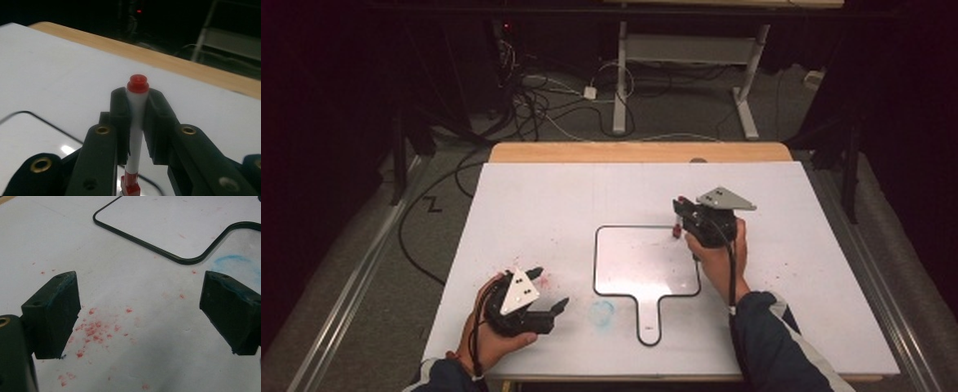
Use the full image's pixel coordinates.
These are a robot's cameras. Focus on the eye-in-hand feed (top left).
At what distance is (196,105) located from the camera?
10.26 inches

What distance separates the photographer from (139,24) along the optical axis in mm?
1786

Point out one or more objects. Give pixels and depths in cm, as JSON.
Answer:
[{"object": "marker", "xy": [136, 122], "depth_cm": 9.8}]

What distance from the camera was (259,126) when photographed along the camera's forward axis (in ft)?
0.79

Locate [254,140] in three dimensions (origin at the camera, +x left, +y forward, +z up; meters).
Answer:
(-0.149, 0.222, -0.051)

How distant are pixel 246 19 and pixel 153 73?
51.38 inches

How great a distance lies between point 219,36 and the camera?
1.39m

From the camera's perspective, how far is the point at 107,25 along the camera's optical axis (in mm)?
1505

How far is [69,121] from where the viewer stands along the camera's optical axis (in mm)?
219

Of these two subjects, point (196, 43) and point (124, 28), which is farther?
point (124, 28)

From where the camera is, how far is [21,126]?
0.20 m

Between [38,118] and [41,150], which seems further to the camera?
[38,118]

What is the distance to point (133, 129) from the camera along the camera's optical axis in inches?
3.90

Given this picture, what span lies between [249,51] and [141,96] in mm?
1577

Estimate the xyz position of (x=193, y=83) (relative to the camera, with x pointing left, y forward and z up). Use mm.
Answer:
(-105, 301, 24)

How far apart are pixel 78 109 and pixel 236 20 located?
144.1 centimetres

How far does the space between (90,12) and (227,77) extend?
48.29 inches

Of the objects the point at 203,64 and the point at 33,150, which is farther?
the point at 203,64
